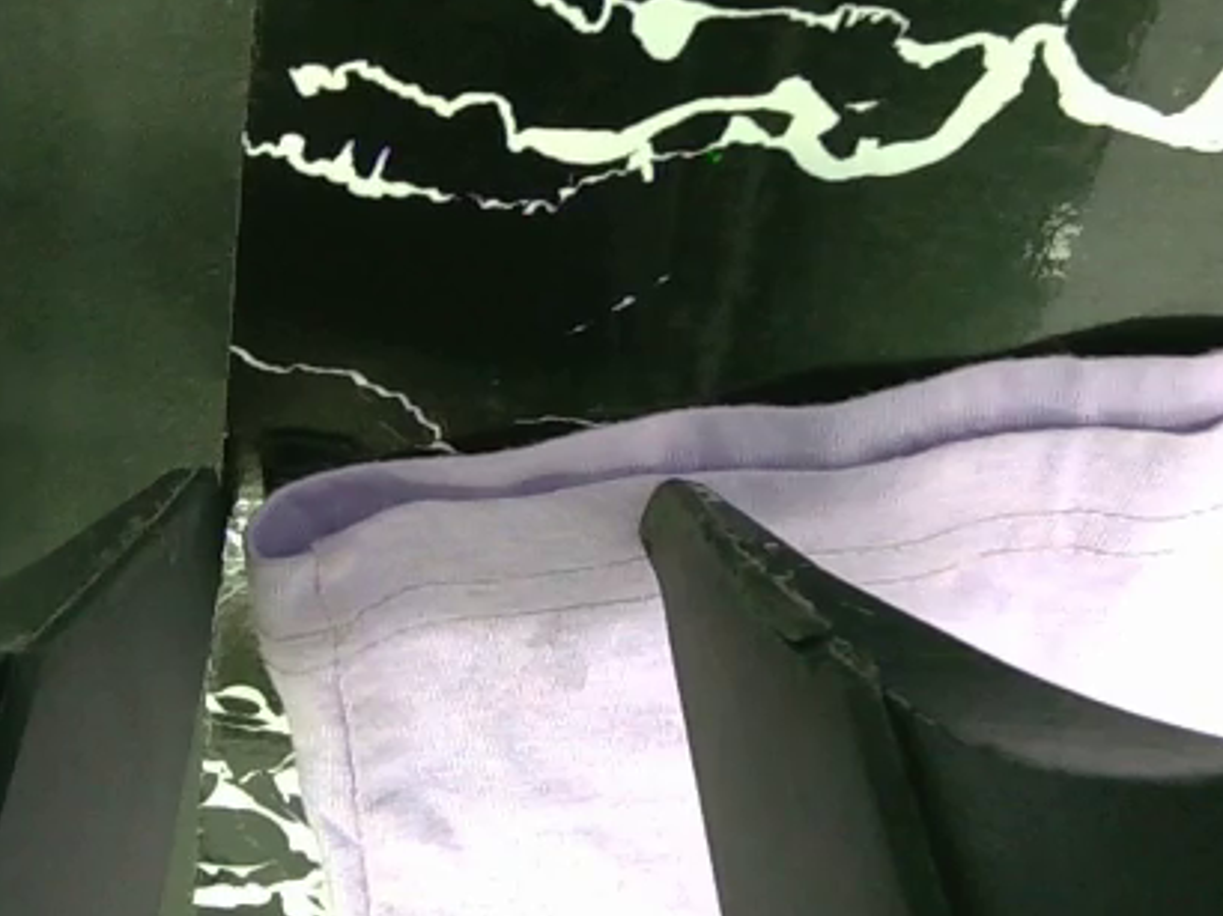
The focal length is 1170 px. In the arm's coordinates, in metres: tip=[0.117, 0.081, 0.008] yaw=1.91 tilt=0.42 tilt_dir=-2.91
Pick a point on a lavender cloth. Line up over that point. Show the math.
Lavender cloth: pixel (1123, 526)
Going straight down, the gripper lands at: (440, 516)
Gap right in the image: about 0.092 m
Gap up in the image: about -0.004 m
Image right, in the arm's axes = (cos(yaw), sin(yaw)) = (cos(1.91), sin(1.91)) = (-0.333, 0.943)
Image up, in the arm's axes = (-sin(yaw), cos(yaw)) = (-0.943, -0.333)
Move = gap right * image right + gap up * image up = 0.092 * (-0.333, 0.943) + (-0.004) * (-0.943, -0.333) = (-0.027, 0.088) m
Target = tip + move = (0.117, 0.081) + (-0.027, 0.088) = (0.090, 0.169) m
Length of the move = sqrt((-0.027)^2 + 0.088^2) = 0.092 m
Lined up before the move (within 0.02 m)? 0.092 >= 0.02, so no
